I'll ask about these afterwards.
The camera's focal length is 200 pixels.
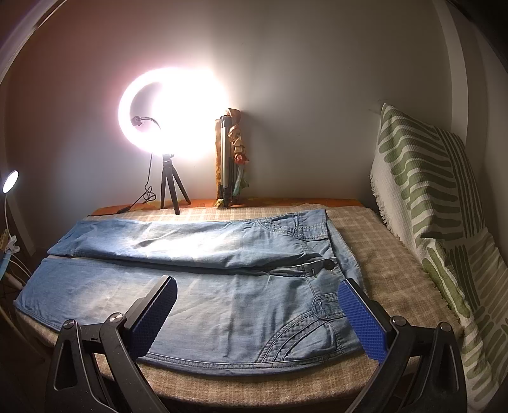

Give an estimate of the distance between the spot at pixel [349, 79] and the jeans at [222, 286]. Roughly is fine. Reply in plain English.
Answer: Straight-line distance, the spot at pixel [349, 79] to the jeans at [222, 286]: 75 centimeters.
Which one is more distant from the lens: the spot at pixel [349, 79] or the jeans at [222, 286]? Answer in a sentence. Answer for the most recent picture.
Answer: For the spot at pixel [349, 79] versus the jeans at [222, 286], the deeper object is the spot at pixel [349, 79].
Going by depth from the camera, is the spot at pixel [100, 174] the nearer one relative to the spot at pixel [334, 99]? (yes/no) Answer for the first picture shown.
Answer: No.
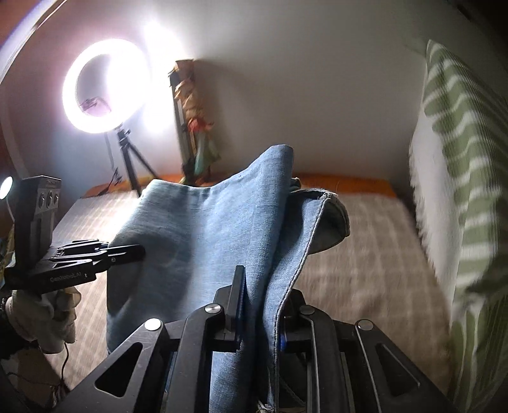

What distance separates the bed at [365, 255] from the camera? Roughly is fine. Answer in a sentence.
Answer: The scene depth at the bed at [365, 255] is 29 centimeters.
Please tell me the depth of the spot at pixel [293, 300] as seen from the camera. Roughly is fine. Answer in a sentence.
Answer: The spot at pixel [293, 300] sits 8 centimeters from the camera.
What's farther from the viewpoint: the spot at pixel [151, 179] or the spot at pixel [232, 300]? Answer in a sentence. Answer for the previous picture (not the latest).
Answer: Depth comparison of the spot at pixel [151, 179] and the spot at pixel [232, 300]: the farther is the spot at pixel [151, 179].
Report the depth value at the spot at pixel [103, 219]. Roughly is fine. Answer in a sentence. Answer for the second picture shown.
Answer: From where the picture was taken, the spot at pixel [103, 219] is about 41 centimeters away.
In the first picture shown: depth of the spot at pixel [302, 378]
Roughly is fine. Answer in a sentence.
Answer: Measured from the camera, the spot at pixel [302, 378] is 20 centimeters away.
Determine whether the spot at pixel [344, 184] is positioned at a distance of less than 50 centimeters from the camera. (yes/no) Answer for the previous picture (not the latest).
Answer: No.
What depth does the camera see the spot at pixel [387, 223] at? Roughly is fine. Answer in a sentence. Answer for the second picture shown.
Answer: Along the camera's viewing axis, the spot at pixel [387, 223] is 33 centimeters out.
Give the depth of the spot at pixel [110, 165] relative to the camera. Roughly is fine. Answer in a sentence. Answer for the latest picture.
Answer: In camera coordinates, the spot at pixel [110, 165] has a depth of 50 centimeters.
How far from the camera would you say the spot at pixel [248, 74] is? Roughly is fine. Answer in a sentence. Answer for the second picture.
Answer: The spot at pixel [248, 74] has a depth from the camera of 32 centimeters.
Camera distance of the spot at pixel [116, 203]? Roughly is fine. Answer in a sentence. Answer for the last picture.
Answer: The range from the camera to the spot at pixel [116, 203] is 45 centimeters.
